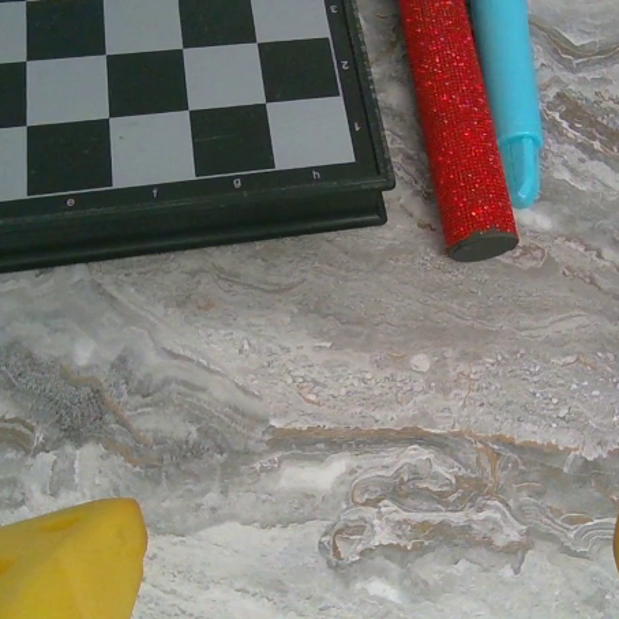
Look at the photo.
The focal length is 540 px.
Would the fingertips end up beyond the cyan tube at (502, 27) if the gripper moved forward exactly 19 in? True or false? true
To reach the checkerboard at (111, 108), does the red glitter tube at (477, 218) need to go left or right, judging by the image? left
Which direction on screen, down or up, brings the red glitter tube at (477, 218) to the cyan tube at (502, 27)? up
